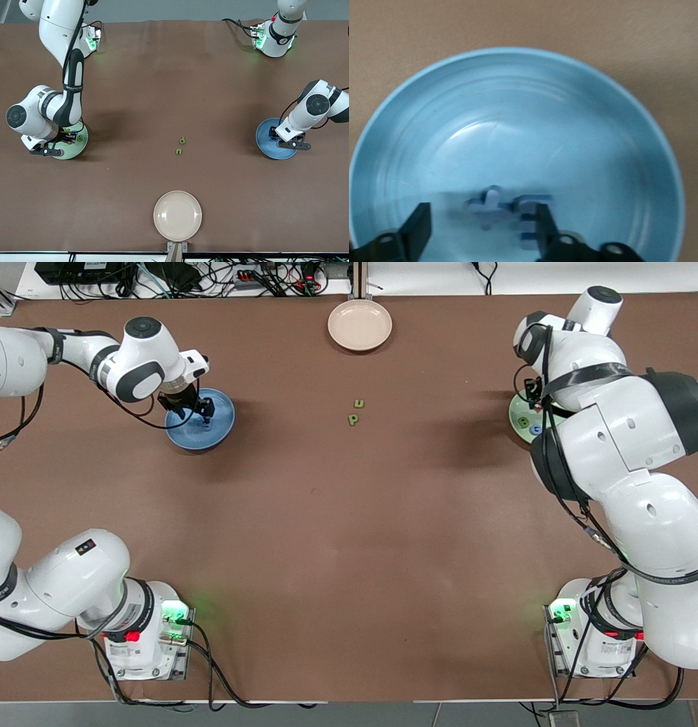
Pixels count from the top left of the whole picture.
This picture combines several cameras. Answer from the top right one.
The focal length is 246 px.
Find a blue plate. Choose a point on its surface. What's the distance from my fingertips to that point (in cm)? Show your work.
Where the fingertips would meet: pixel (482, 222), depth ≈ 16.4 cm
Blue plate: pixel (515, 52), depth ≈ 12.9 cm
Forward = object depth - fingertip depth = 12.9 - 16.4 = -3.5 cm
Right of the fingertips ≈ 1.9 cm
Down from the fingertips ≈ -10.3 cm
Distance = sqrt(forward^2 + right^2 + down^2) = sqrt((-3.5)^2 + 1.9^2 + (-10.3)^2) = 11.0 cm
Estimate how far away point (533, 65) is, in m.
0.138
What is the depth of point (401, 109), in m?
0.150
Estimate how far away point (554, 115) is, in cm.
15.6
